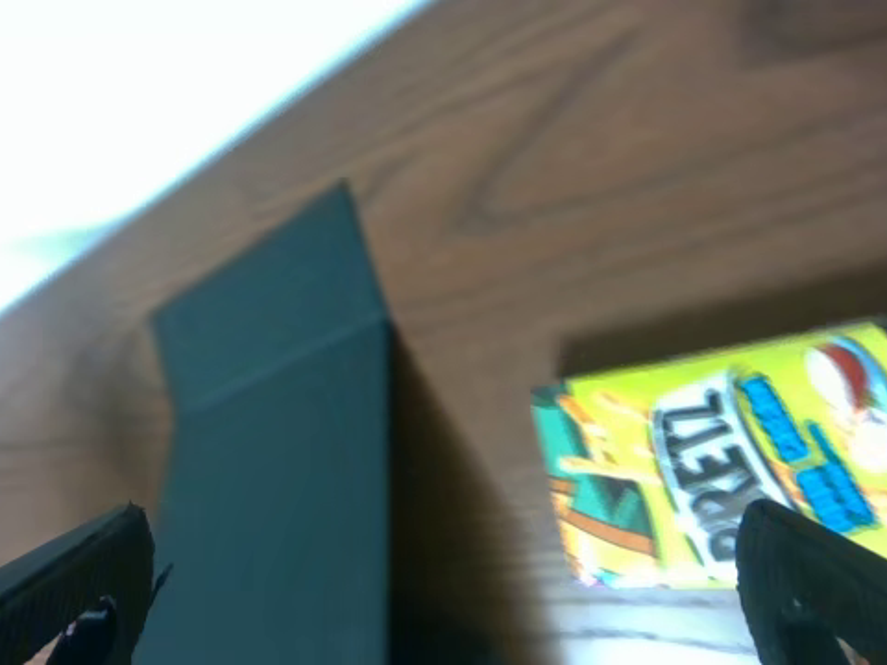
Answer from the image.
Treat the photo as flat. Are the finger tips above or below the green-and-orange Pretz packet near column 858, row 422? Below
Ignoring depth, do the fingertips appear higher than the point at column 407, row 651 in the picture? Yep
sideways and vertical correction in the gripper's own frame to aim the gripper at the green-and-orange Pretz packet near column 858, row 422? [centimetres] Right 12.4 centimetres / down 2.6 centimetres
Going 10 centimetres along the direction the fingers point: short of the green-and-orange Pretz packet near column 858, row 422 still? Nope
